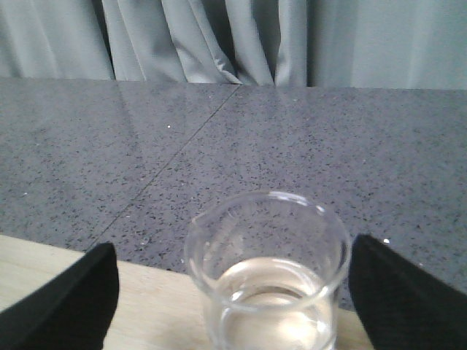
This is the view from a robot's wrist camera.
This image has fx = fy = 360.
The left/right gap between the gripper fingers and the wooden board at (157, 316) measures 35 mm to the left.
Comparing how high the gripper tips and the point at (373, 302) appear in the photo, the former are higher.
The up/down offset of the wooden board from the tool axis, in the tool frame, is 46 mm down.
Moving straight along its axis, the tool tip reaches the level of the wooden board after 27 mm.
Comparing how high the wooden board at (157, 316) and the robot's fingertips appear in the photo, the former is lower.
